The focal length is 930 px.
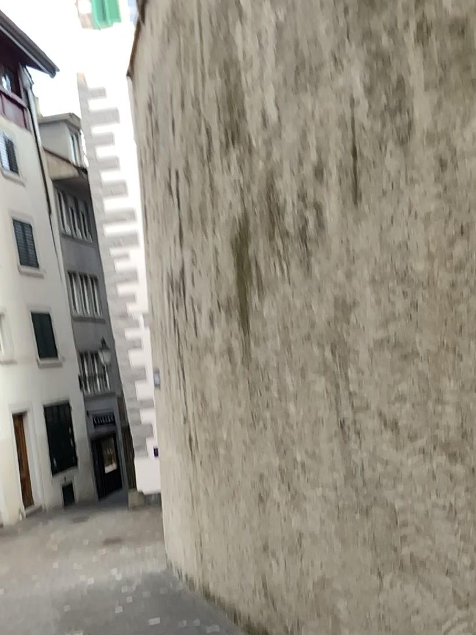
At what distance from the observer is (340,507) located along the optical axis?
14.7ft

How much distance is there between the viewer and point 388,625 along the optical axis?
13.0 feet

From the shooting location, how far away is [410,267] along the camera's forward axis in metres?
3.38

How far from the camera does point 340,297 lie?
429 centimetres

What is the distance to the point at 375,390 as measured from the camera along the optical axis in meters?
3.89

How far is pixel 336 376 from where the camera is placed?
4449 millimetres

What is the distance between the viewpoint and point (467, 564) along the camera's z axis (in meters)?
3.13

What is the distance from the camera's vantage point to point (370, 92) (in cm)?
368

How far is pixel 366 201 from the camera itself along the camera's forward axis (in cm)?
380
